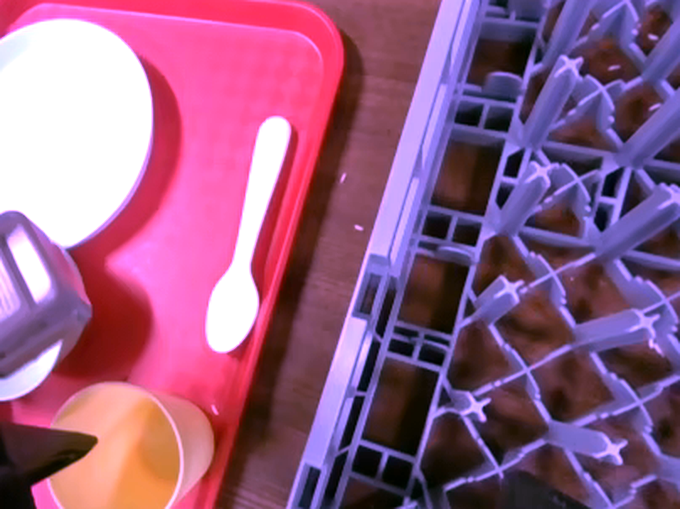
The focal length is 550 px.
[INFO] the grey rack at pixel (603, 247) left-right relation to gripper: right
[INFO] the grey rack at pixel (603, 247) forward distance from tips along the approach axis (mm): 204
